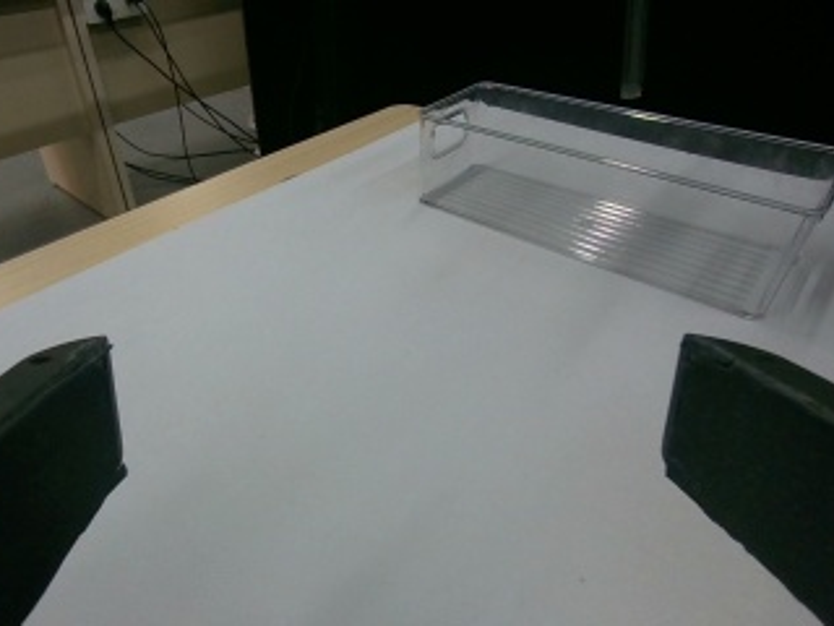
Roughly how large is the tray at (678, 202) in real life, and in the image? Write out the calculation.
Physical size ≈ 24.9 cm
Edge pixels: (421, 162), (807, 235)
Size in the image = √((807 − 421)² + (235 − 162)²) = 393 px
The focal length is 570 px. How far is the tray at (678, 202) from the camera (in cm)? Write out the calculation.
Distance from the camera = focal length × physical size ÷ size in the image = 570 × 24.9 ÷ 393 = 36.1 cm
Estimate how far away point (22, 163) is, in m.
2.256
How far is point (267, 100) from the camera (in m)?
1.603
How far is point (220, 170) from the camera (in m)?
2.044
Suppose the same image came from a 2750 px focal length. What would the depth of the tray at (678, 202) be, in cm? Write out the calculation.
Distance from the camera = focal length × physical size ÷ size in the image = 2750 × 24.9 ÷ 393 = 174.2 cm
